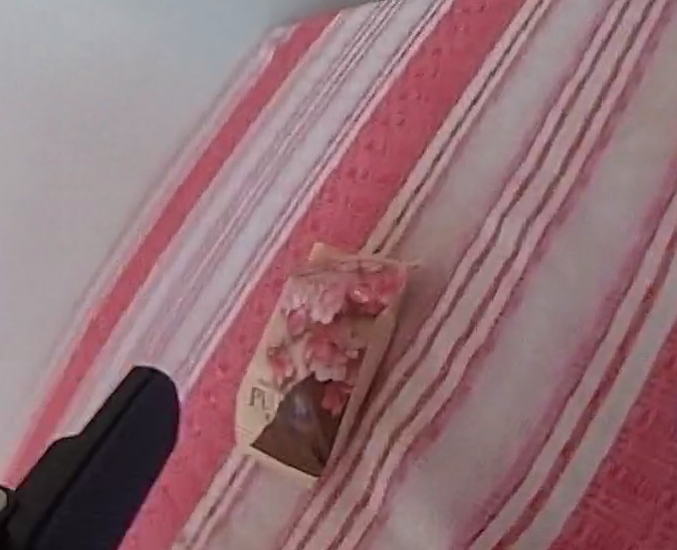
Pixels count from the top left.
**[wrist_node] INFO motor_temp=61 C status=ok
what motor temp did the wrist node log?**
The wrist node logged a motor temp of 61 C.

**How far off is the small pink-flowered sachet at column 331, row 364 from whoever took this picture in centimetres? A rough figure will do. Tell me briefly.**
Close to 18cm.

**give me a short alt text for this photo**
Small floral packet on striped cloth

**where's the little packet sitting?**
It's lying on top of the pink and white cloth.

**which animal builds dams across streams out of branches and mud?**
Beavers build dams out of branches and mud.

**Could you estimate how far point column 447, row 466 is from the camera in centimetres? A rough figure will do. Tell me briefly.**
Depth: 15cm.

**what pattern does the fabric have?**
Pink and white stripes

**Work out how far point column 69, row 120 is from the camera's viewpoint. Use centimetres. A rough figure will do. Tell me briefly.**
Around 42cm.

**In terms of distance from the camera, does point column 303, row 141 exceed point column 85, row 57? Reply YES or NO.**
NO

